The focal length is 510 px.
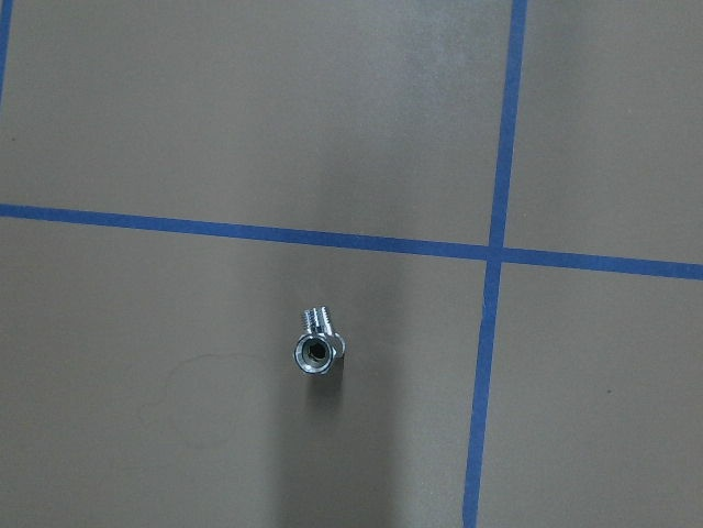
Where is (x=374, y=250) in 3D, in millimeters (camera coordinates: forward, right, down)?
(359, 16, -8)

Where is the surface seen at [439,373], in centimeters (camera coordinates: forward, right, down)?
(35.0, 6.1, 7.7)

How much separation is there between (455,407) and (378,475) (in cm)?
7.2

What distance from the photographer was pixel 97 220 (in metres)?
0.39

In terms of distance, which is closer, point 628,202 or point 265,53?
point 628,202

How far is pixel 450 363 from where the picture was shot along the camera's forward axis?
0.35 m

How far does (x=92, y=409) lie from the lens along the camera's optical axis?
0.39m

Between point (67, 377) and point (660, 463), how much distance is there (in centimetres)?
42.7

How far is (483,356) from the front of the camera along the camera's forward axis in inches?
13.61

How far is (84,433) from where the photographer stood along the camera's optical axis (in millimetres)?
387

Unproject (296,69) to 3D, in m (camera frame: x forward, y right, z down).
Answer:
(0.370, -0.041, -0.140)

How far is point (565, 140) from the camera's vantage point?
0.34m

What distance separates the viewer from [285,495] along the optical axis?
36.3 cm

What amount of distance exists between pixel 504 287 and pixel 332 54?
0.21 metres

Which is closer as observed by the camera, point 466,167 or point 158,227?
point 466,167

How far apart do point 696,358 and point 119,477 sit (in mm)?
415

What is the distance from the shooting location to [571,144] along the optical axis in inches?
13.41

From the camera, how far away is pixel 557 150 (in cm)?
34.2

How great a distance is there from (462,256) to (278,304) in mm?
135

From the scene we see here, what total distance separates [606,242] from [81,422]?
40.3 centimetres

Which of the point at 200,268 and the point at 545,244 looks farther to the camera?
the point at 200,268
